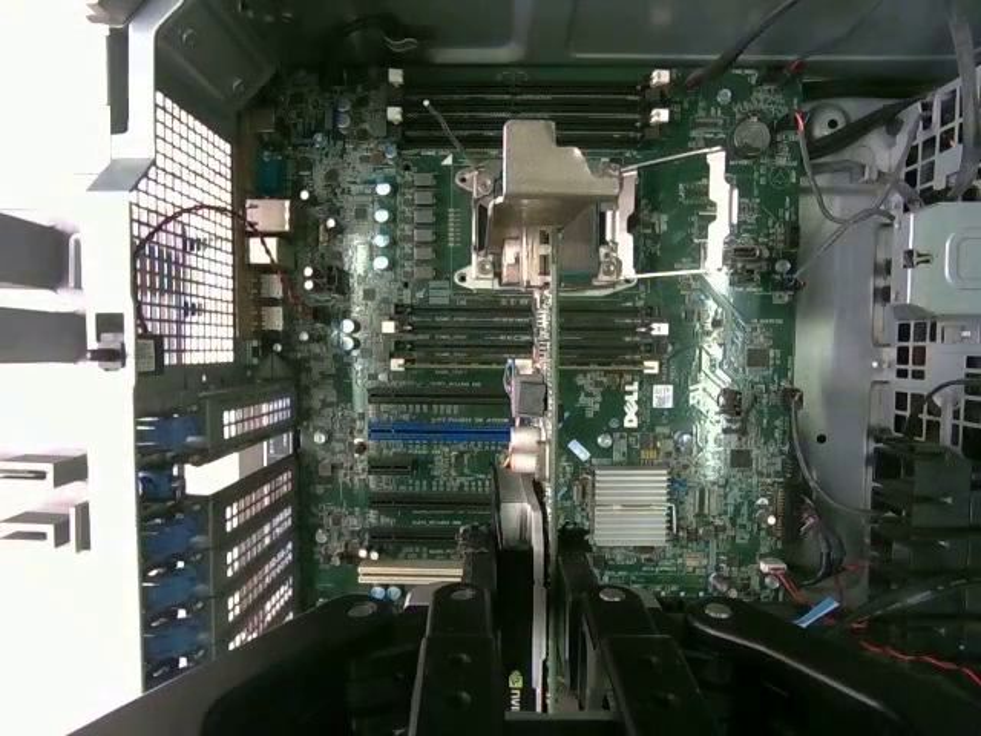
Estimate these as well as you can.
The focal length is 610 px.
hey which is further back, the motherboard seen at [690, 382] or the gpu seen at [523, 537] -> It would be the motherboard.
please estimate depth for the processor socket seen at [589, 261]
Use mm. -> Roughly 340 mm from the viewpoint.
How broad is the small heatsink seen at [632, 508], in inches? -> Something like 1.7 in.
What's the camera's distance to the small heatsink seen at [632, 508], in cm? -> I'd estimate 34.5 cm.
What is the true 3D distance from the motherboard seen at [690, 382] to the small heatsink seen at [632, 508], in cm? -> Approximately 7.9 cm.
